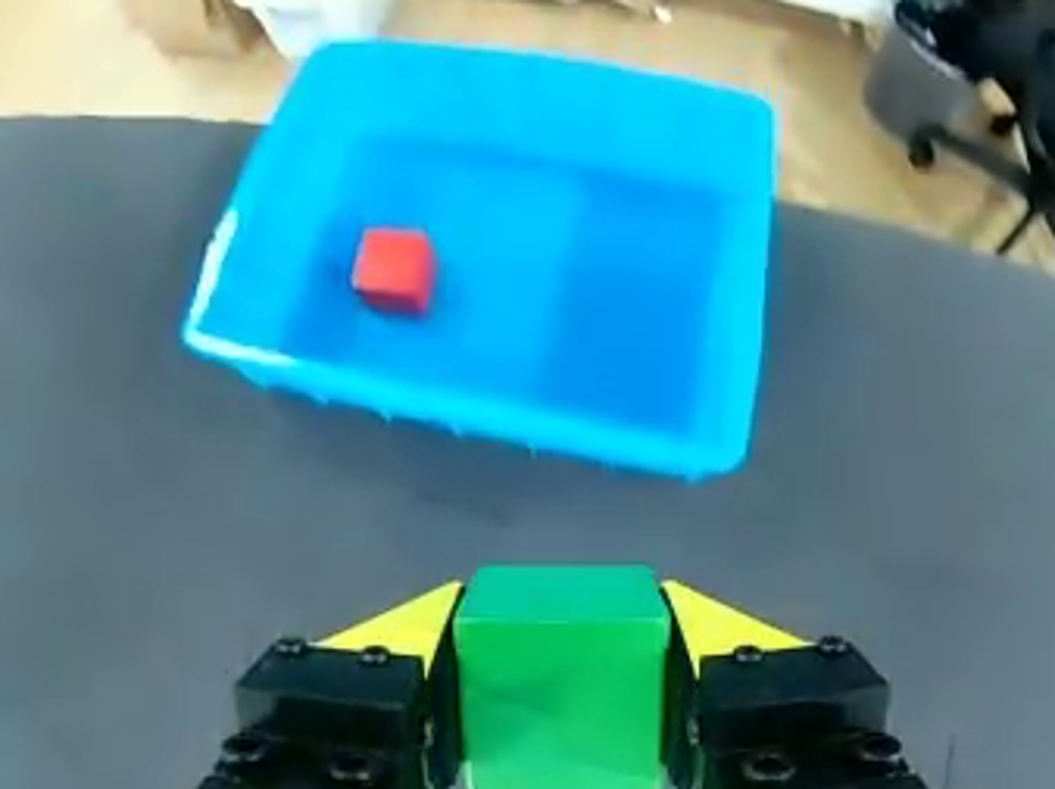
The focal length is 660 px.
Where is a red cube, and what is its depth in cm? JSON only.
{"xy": [394, 257], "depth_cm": 28.7}
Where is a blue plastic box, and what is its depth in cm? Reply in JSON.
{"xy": [588, 201], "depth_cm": 33.1}
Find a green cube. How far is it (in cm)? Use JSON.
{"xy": [560, 647], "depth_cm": 9.4}
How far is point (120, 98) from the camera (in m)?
1.236
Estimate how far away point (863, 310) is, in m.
0.319
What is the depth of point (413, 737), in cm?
7.3
